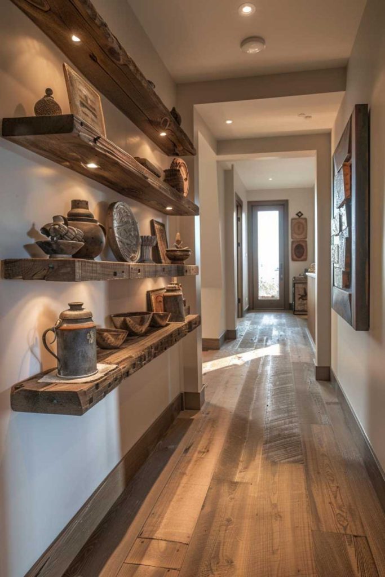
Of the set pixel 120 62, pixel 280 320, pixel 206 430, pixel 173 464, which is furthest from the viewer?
pixel 280 320

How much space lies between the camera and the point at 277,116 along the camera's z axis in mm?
3666

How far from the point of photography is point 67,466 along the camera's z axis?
159cm

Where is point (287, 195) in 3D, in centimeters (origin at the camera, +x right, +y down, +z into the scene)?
(212, -207, 921)

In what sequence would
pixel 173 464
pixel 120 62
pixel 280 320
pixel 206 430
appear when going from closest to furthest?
pixel 120 62
pixel 173 464
pixel 206 430
pixel 280 320

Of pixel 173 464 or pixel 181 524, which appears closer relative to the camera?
pixel 181 524

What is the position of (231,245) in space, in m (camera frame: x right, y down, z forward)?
(0.59, -0.65, 6.19)

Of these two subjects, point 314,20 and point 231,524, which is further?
point 314,20

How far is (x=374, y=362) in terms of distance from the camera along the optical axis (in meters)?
2.17

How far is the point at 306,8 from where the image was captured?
2.32 metres

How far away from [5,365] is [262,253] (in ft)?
27.9

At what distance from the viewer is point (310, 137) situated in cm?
414

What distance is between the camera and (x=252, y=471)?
231 centimetres

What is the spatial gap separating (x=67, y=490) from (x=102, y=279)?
0.85 m

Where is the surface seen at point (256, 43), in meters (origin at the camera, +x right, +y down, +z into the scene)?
(0.41, -1.56, 2.64)

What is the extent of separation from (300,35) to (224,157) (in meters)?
2.04

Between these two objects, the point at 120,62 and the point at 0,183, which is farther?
the point at 120,62

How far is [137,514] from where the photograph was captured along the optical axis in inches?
75.5

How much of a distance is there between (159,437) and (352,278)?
1574 millimetres

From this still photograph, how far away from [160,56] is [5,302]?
2.27 meters

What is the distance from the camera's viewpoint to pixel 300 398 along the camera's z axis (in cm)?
353

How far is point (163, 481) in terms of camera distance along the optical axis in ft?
7.23

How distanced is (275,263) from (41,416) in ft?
27.6
